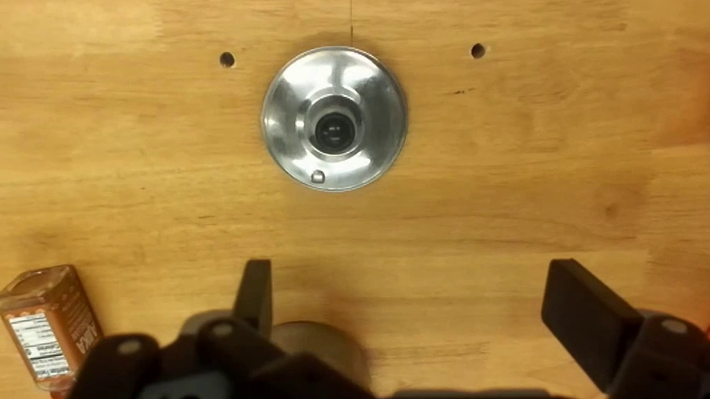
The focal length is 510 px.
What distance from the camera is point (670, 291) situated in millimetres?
407

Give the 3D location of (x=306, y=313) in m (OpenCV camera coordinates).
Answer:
(-0.039, 0.090, 0.400)

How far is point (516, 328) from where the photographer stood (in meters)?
0.41

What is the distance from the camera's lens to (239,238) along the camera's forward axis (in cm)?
37.4

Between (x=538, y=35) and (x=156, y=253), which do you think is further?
(x=156, y=253)

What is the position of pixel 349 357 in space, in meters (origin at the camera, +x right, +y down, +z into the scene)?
(-0.004, 0.118, 0.379)

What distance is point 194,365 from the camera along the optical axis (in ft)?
0.35

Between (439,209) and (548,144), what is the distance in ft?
0.28

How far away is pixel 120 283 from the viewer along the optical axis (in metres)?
0.38

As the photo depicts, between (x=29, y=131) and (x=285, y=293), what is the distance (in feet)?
0.70

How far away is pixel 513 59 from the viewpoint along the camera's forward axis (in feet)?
1.11

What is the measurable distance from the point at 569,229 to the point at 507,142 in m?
0.08

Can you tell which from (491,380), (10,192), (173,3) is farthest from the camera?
(491,380)

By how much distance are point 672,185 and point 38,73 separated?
0.44 meters

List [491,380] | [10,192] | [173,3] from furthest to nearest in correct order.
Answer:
1. [491,380]
2. [10,192]
3. [173,3]

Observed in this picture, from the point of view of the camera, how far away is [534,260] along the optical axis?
39.2 cm

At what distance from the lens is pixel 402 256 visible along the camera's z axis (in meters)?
0.39

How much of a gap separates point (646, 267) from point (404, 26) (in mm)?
256

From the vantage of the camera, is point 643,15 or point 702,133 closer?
point 643,15

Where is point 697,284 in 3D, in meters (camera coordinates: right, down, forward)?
(0.259, 0.065, 0.406)

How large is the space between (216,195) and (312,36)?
0.13 meters

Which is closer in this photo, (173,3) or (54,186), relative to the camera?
(173,3)

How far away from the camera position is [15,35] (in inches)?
12.44
